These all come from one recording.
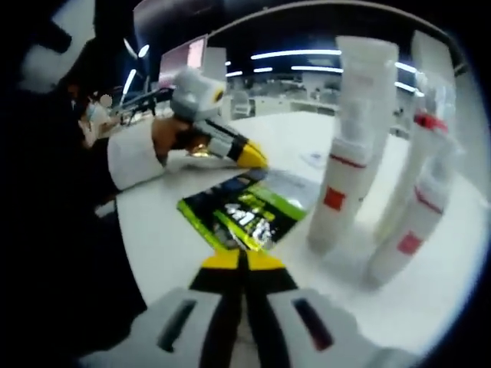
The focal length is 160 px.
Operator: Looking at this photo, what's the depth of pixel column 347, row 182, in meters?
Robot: 0.090 meters
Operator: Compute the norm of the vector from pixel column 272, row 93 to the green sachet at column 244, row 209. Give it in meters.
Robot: 5.021 meters
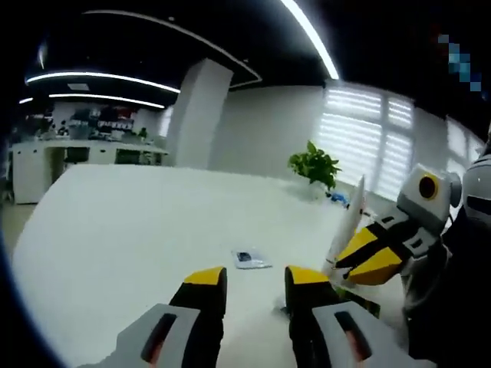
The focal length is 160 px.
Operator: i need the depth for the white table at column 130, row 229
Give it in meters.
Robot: 0.232 meters
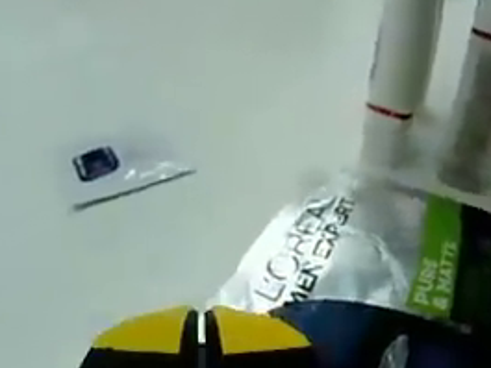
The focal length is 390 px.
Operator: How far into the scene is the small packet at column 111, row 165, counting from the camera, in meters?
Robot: 0.201 meters
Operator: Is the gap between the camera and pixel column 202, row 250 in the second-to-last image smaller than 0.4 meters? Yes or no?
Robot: yes
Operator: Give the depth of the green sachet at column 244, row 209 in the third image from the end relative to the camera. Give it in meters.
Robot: 0.179 meters
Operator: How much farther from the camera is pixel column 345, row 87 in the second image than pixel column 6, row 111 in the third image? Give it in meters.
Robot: 1.756 meters
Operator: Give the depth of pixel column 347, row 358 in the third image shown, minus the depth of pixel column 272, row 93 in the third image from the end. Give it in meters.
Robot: -4.185 meters
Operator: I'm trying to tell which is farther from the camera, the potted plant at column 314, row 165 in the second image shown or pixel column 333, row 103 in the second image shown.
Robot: pixel column 333, row 103 in the second image shown
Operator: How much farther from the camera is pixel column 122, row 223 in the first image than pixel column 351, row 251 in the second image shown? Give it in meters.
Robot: 0.056 meters
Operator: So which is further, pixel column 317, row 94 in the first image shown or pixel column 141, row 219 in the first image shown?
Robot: pixel column 317, row 94 in the first image shown
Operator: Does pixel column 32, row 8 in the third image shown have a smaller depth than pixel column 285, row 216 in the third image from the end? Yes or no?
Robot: no
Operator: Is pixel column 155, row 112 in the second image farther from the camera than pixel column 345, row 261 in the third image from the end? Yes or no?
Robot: yes
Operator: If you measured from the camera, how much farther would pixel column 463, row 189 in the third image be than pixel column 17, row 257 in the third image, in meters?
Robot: 0.049 meters
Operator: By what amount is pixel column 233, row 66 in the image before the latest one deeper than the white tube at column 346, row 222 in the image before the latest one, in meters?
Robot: 2.230 meters
